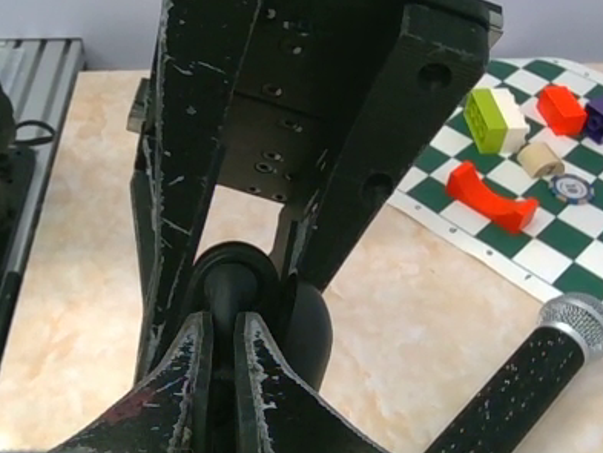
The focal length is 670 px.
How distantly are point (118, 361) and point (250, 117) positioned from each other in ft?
1.11

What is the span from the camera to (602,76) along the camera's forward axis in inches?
30.46

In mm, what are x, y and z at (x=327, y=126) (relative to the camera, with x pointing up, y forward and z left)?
(29, 193, -7)

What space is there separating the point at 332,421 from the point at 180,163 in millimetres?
94

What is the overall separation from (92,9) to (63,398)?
481mm

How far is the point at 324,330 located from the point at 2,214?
46.1cm

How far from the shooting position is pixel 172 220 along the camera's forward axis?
0.17 m

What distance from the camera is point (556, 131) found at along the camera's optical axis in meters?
0.69

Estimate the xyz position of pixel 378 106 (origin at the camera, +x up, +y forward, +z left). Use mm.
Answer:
(28, 158, -18)

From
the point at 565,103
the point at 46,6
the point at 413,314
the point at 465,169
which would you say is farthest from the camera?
the point at 46,6

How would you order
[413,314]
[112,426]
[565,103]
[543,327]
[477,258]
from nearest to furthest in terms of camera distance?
1. [112,426]
2. [543,327]
3. [413,314]
4. [477,258]
5. [565,103]

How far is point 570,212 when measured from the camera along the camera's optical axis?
2.014 feet

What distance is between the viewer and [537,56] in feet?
2.82

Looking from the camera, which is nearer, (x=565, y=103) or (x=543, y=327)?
(x=543, y=327)

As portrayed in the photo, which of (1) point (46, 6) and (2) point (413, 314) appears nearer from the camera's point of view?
(2) point (413, 314)

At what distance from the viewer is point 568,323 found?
475mm

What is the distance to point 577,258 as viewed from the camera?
57.7 cm

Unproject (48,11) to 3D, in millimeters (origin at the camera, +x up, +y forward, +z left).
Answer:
(249, 749, 294)

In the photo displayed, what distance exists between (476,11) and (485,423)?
0.33m

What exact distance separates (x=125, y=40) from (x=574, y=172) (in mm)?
518

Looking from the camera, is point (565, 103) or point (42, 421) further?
point (565, 103)

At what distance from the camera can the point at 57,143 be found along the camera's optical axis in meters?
0.65

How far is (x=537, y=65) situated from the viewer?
0.78m
